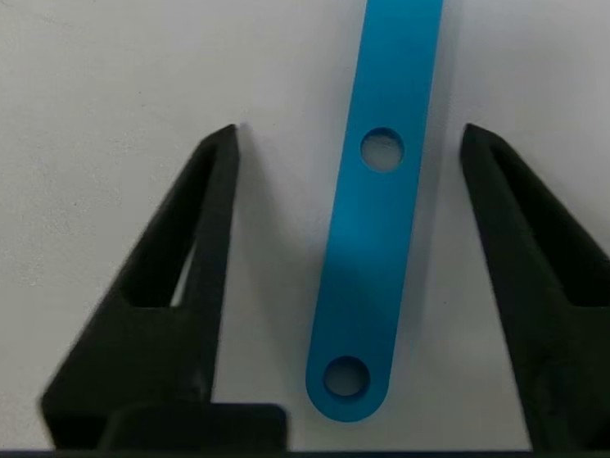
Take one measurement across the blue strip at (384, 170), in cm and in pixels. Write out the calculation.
Real size ≈ 1.8 cm
Edge pixels: (340, 163), (420, 176)
Size in the image = √((420 − 340)² + (176 − 163)²) = 81 px
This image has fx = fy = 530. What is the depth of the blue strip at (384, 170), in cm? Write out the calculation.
Depth = focal length × real size / size in the image = 530 × 1.8 / 81 = 11.8 cm
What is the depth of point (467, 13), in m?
0.135
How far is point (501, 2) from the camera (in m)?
0.135
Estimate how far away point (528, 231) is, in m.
0.099
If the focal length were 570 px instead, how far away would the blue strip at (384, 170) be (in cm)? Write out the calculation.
Depth = focal length × real size / size in the image = 570 × 1.8 / 81 = 12.7 cm
